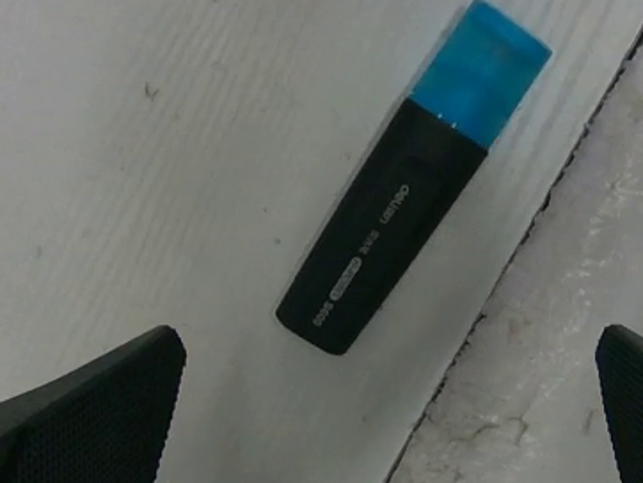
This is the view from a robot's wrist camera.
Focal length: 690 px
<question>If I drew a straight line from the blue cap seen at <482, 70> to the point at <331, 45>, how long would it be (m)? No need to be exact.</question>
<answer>Roughly 0.04 meters in a straight line.</answer>
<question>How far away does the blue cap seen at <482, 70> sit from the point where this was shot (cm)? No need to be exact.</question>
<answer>The blue cap seen at <482, 70> sits about 18 centimeters away.</answer>
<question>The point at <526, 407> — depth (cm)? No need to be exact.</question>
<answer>Its depth is about 20 centimeters.</answer>
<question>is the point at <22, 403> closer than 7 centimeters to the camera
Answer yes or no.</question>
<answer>No</answer>
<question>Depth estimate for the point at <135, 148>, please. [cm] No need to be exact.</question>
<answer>It's roughly 20 centimeters from the lens.</answer>
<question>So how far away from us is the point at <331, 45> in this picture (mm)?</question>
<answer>It's about 196 millimeters away.</answer>
